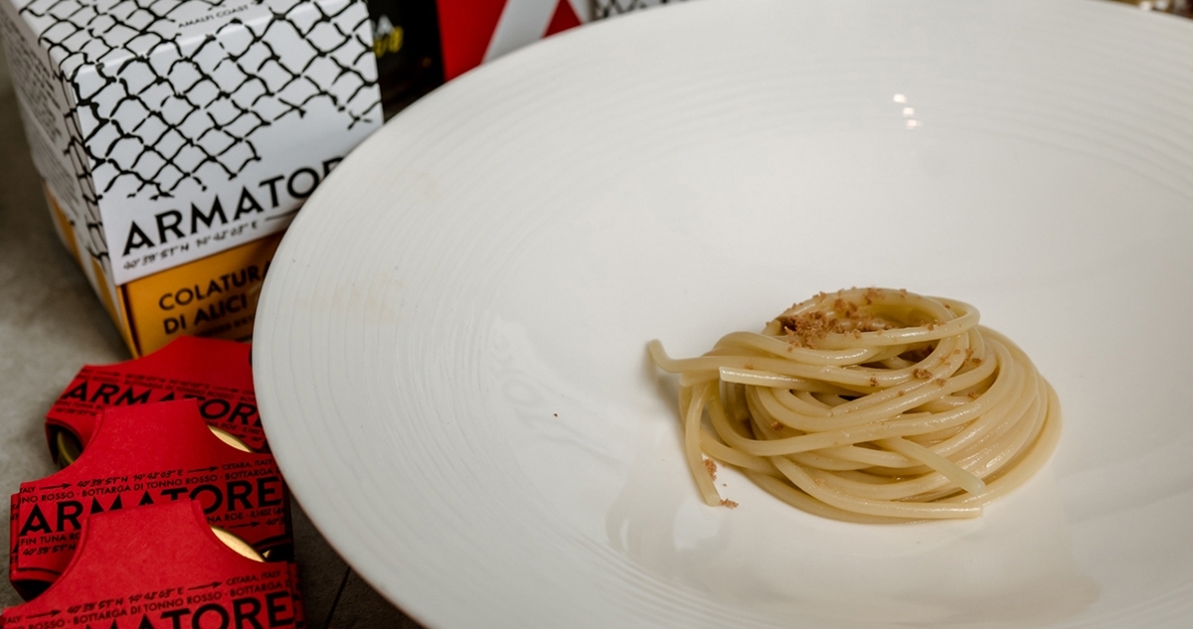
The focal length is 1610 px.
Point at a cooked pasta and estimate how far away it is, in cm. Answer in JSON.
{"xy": [867, 410], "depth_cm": 39.5}
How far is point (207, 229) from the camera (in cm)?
42.6
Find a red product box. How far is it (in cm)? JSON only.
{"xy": [142, 480], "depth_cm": 38.4}
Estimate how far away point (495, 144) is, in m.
0.433
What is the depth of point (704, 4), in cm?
48.2
